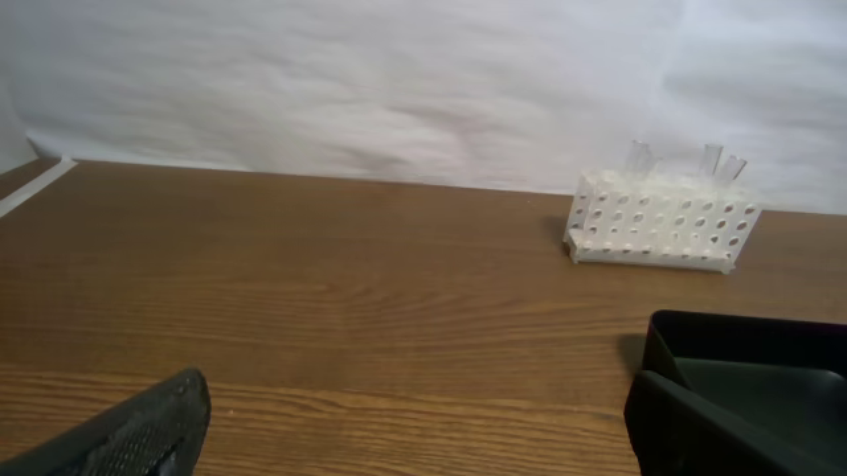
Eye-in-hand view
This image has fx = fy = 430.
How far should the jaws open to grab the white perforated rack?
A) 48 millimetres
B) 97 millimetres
B
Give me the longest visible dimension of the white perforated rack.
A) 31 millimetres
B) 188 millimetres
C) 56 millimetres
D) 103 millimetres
B
